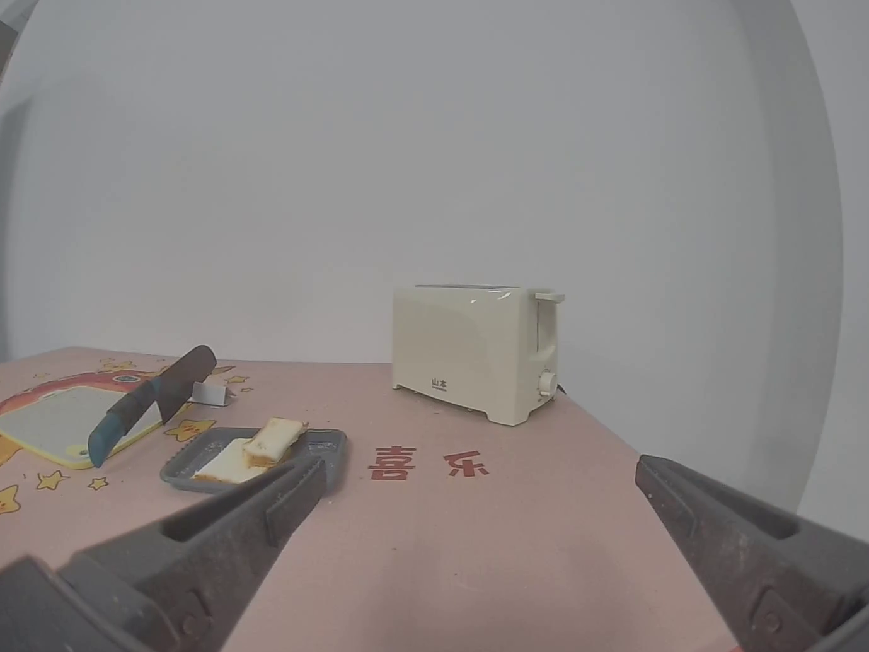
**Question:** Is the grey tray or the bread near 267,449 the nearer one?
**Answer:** The bread, by the look of it.

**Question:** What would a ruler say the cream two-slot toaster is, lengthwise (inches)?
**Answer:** I'd say 9.3 in.

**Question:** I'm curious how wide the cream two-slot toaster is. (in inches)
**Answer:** Best guess: 6.0 in.

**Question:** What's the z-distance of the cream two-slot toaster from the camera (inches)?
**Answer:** Close to 15.2 in.

